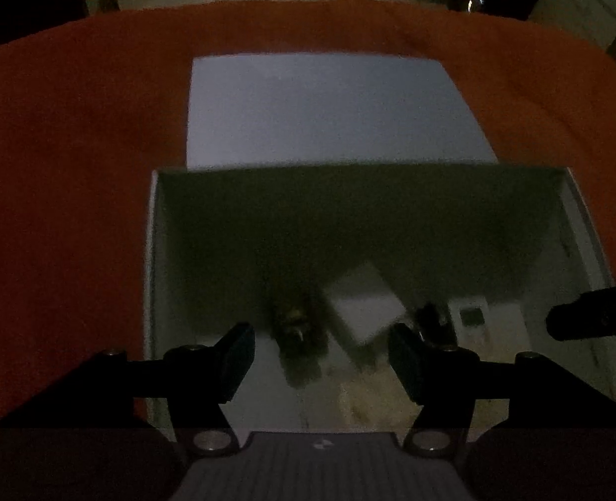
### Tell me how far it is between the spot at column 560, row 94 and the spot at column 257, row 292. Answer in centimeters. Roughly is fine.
64 cm.

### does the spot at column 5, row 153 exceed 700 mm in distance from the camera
Nope.

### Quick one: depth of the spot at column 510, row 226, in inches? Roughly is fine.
14 in.

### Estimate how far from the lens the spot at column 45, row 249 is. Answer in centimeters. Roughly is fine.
33 cm.

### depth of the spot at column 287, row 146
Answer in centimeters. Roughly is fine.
38 cm.

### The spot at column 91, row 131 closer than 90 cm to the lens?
Yep.

